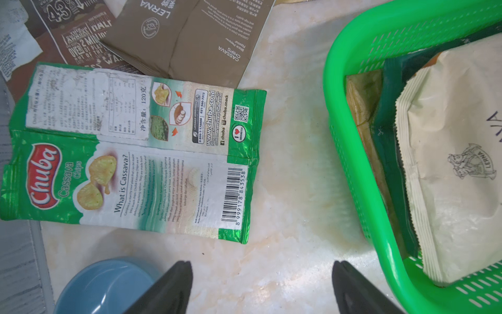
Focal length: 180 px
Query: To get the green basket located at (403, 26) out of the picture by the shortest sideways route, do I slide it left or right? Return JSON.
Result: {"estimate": "right"}
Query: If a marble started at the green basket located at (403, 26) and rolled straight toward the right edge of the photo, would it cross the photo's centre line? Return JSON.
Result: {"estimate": "no"}
